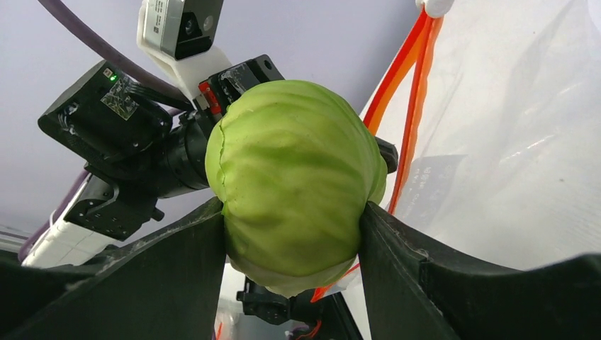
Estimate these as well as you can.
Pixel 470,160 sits 38.1 cm from the camera.
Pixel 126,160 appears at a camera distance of 23.4 cm.
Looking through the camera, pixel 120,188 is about 24.5 cm away.
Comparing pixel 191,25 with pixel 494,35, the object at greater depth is pixel 494,35.
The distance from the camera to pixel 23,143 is 63.2 cm.
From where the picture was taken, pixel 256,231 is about 11.2 cm away.
